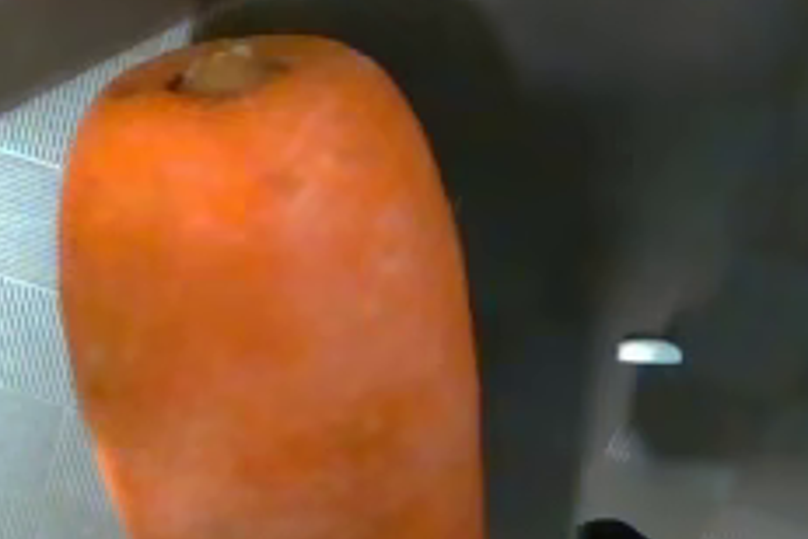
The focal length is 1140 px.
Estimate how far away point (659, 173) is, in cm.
9.4
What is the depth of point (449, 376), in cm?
8.3
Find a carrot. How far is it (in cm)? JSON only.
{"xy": [264, 302], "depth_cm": 7.5}
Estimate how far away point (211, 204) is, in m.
0.07
